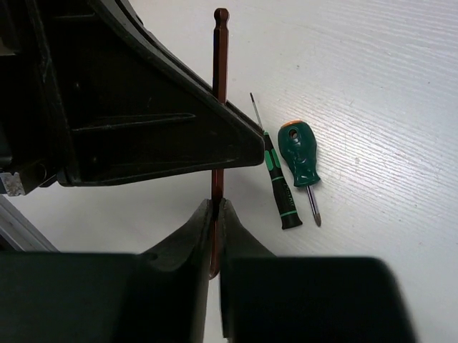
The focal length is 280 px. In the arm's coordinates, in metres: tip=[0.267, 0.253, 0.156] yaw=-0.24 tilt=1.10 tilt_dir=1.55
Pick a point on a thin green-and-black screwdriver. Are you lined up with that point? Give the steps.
Thin green-and-black screwdriver: pixel (282, 192)
Going straight down, the gripper lands at: (277, 215)
Gap right in the image ≈ 0.008 m
Gap up in the image ≈ 0.022 m
Image right, in the arm's axes = (cos(yaw), sin(yaw)) = (cos(-0.24), sin(-0.24)) = (0.971, -0.238)
Image up, in the arm's axes = (-sin(yaw), cos(yaw)) = (0.238, 0.971)
Move = gap right × image right + gap up × image up = 0.008 × (0.971, -0.238) + 0.022 × (0.238, 0.971) = (0.013, 0.019) m
Goal = tip + move = (0.267, 0.253) + (0.013, 0.019) = (0.280, 0.272) m
Distance to move = √(0.013² + 0.019²) = 0.023 m
Lined up (within 0.02 m)? 0.023 ≥ 0.02, so no
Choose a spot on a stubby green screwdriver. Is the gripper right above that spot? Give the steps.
Stubby green screwdriver: pixel (296, 137)
Going straight down, the gripper lands at: (277, 215)
Gap right in the image ≈ 0.027 m
Gap up in the image ≈ 0.068 m
Image right, in the arm's axes = (cos(yaw), sin(yaw)) = (cos(-0.24), sin(-0.24)) = (0.971, -0.238)
Image up, in the arm's axes = (-sin(yaw), cos(yaw)) = (0.238, 0.971)
Move = gap right × image right + gap up × image up = 0.027 × (0.971, -0.238) + 0.068 × (0.238, 0.971) = (0.042, 0.060) m
Goal = tip + move = (0.267, 0.253) + (0.042, 0.060) = (0.309, 0.313) m
Distance to move = √(0.042² + 0.060²) = 0.073 m
Lined up (within 0.02 m)? 0.073 ≥ 0.02, so no
